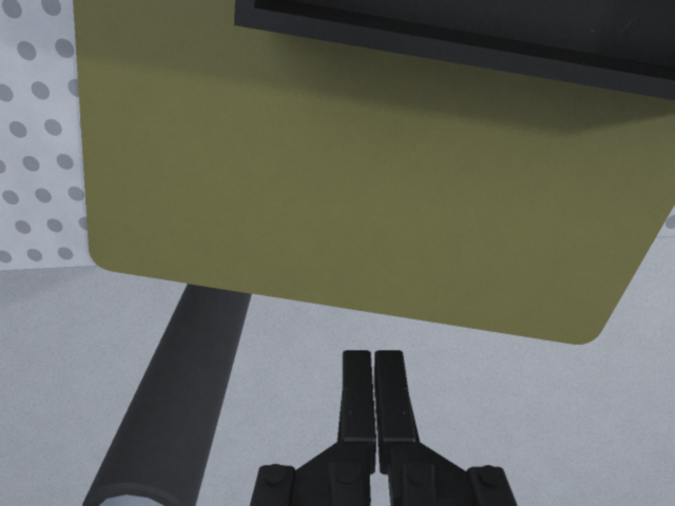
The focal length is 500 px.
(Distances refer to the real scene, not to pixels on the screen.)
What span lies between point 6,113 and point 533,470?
1666mm

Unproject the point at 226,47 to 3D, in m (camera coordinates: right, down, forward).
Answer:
(-0.056, -0.104, 0.254)

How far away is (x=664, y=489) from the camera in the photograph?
5.202 ft

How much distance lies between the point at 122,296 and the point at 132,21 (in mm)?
1085

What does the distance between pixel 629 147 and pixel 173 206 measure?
0.858ft

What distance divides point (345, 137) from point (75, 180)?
0.158m

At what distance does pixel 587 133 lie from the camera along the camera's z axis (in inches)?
10.82

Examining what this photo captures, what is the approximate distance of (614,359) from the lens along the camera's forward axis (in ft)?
4.326

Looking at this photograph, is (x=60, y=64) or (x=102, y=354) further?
(x=102, y=354)

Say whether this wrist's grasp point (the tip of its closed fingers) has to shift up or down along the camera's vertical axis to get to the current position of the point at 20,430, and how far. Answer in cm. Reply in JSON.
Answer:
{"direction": "down", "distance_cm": 48.4}

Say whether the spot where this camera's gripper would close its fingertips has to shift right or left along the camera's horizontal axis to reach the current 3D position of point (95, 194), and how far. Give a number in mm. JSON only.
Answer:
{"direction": "left", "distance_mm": 152}

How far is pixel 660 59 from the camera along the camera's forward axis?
0.253m

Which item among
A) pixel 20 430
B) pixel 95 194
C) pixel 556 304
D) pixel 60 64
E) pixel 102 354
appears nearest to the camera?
pixel 60 64

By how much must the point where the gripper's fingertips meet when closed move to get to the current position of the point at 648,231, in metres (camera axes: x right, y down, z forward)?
(0.179, -0.046, 0.161)

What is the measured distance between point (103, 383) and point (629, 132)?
1414 mm

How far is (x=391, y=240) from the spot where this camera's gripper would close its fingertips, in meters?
0.172

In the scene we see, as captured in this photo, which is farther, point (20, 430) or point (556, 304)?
point (20, 430)

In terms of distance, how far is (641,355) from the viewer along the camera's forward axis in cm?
131.1

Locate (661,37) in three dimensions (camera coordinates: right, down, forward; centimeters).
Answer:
(16.0, -10.6, 24.8)

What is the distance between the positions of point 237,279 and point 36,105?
147mm

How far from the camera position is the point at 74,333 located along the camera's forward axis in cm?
128.0

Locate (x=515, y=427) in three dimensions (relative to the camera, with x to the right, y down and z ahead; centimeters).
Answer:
(51.2, 50.3, 144.7)

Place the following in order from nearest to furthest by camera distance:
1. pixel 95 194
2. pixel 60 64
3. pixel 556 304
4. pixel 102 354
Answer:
pixel 60 64 → pixel 95 194 → pixel 556 304 → pixel 102 354

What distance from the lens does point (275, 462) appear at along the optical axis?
152.6cm

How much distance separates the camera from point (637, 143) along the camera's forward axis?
278 millimetres

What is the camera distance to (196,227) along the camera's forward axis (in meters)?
0.304
